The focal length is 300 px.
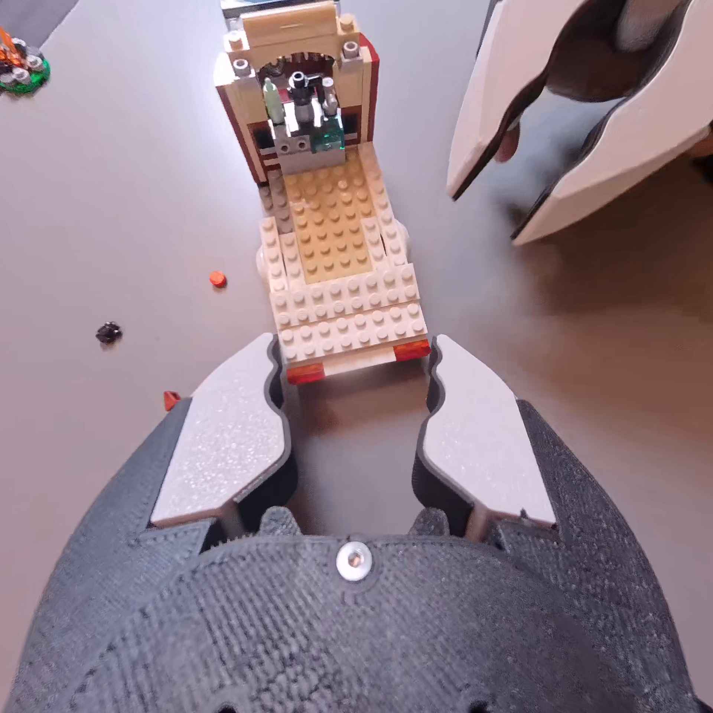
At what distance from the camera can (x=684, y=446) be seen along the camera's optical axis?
14.4 centimetres

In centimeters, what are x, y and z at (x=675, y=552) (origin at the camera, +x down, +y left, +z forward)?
(8.8, -14.3, 13.4)

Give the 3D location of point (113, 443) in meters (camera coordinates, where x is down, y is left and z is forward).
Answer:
(0.041, 0.115, 0.141)

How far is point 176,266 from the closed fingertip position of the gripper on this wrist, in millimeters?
106

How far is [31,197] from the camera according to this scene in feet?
0.551

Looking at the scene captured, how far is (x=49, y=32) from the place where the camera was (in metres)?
0.193

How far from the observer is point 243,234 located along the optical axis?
166 mm

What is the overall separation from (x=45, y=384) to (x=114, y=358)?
34mm

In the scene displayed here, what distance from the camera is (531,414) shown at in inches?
3.33

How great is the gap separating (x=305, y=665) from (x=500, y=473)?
5.1 centimetres

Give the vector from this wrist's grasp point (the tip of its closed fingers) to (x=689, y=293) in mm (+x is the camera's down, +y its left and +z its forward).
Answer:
(-25, -179, 16)

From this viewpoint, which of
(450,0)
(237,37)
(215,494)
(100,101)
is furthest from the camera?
(450,0)

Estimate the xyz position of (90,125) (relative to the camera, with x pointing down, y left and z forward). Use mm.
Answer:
(-138, 159, 179)

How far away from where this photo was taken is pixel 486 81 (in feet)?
0.334

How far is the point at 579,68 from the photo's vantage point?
132mm

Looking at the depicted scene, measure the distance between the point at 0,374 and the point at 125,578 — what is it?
0.169 meters

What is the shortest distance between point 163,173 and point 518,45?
0.181 meters

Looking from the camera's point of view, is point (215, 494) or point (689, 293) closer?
point (215, 494)

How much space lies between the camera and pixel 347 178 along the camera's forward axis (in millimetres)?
147

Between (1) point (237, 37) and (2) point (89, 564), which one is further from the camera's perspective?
(1) point (237, 37)

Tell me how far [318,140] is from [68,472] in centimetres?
18.9

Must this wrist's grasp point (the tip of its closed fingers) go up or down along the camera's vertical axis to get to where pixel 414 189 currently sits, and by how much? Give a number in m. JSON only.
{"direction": "up", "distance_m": 0.088}

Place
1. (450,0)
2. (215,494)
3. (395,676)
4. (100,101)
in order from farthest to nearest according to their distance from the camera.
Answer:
(450,0) > (100,101) > (215,494) > (395,676)

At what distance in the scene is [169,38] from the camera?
19.4 centimetres

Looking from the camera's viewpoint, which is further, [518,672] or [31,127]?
[31,127]

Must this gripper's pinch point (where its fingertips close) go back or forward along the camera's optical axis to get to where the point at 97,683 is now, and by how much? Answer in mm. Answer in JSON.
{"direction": "back", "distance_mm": 106}

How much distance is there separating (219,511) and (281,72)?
16.0cm
